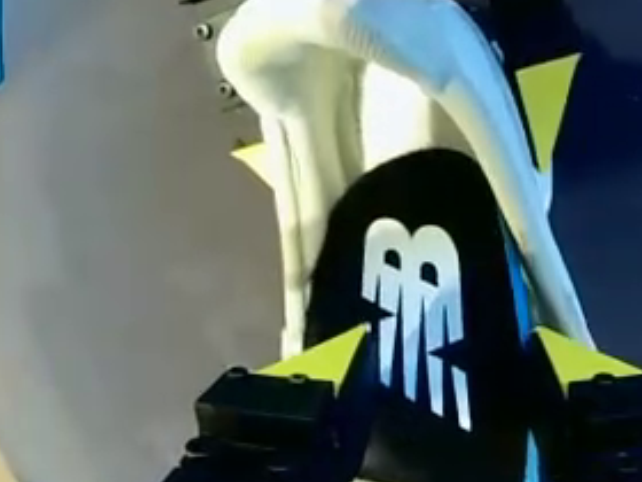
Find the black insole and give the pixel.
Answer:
(425, 308)

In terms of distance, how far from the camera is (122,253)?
0.28m

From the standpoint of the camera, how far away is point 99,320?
0.31 metres

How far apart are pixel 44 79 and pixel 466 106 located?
0.988 ft

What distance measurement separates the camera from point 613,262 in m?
0.18

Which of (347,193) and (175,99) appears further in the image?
(175,99)

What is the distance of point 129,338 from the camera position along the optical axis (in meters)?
0.30

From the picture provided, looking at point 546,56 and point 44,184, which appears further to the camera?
point 44,184

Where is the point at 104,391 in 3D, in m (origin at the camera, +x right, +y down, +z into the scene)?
(-0.168, 0.117, 0.330)

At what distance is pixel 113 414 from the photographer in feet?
1.10

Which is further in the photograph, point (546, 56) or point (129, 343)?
point (129, 343)

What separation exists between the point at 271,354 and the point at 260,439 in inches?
6.91

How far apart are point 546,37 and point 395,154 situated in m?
0.05

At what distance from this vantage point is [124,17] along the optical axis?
244 millimetres

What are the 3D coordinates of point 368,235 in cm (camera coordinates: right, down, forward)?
(1.2, -0.2, 12.7)

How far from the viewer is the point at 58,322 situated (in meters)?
0.33

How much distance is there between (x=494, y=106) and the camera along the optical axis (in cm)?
10.5

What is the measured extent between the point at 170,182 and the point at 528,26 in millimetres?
198
